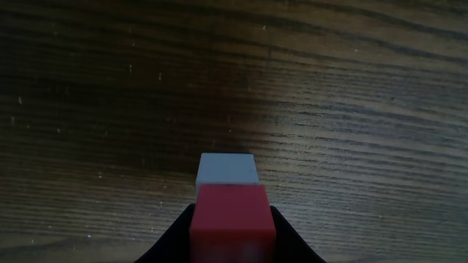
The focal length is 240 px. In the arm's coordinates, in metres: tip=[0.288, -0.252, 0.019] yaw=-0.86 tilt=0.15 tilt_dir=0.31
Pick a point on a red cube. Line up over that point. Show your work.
Red cube: pixel (233, 226)
Where the gripper would land: (227, 181)
Gap right in the picture ≈ -0.001 m
Gap up in the picture ≈ 0.016 m, ignoring height (the point only appears below the landing spot because of the viewpoint)
Picture right, in the arm's axes = (cos(yaw), sin(yaw)) = (cos(-0.86), sin(-0.86)) = (0.652, -0.758)
Picture up, in the arm's axes = (-sin(yaw), cos(yaw)) = (0.758, 0.652)
Move = gap right * picture right + gap up * picture up = -0.001 * (0.652, -0.758) + 0.016 * (0.758, 0.652) = (0.011, 0.011) m
New position = tip + move = (0.288, -0.252) + (0.011, 0.011) = (0.299, -0.241) m
Length of the move = sqrt(0.011^2 + 0.011^2) = 0.016 m
Lined up already (within 0.02 m)? 0.016 < 0.02, so yes
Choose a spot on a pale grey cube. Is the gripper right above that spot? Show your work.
Pale grey cube: pixel (227, 169)
Where the gripper would land: (227, 181)
Gap right in the picture ≈ -0.001 m
Gap up in the picture ≈ 0.018 m
Picture right, in the arm's axes = (cos(yaw), sin(yaw)) = (cos(-0.86), sin(-0.86)) = (0.652, -0.758)
Picture up, in the arm's axes = (-sin(yaw), cos(yaw)) = (0.758, 0.652)
Move = gap right * picture right + gap up * picture up = -0.001 * (0.652, -0.758) + 0.018 * (0.758, 0.652) = (0.013, 0.012) m
New position = tip + move = (0.288, -0.252) + (0.013, 0.012) = (0.301, -0.240) m
Length of the move = sqrt(0.013^2 + 0.012^2) = 0.018 m
Lined up (within 0.02 m)? 0.018 < 0.02, so yes
